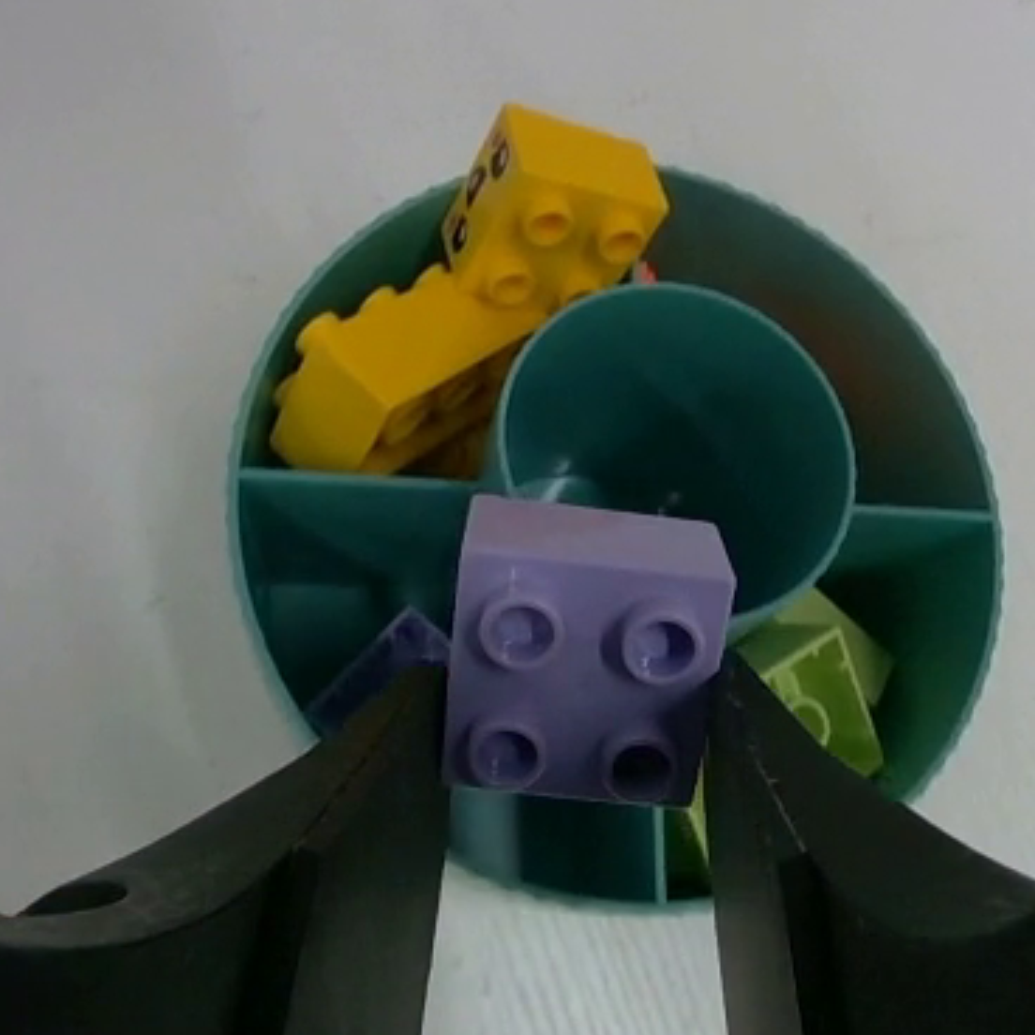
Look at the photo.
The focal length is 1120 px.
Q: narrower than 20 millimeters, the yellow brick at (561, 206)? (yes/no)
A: No.
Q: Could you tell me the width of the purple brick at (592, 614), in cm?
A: Just about 3.1 centimeters.
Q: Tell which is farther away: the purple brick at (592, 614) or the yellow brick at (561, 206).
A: Looks like the yellow brick.
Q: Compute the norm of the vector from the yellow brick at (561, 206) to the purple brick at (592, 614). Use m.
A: I'd say 0.100 meters.
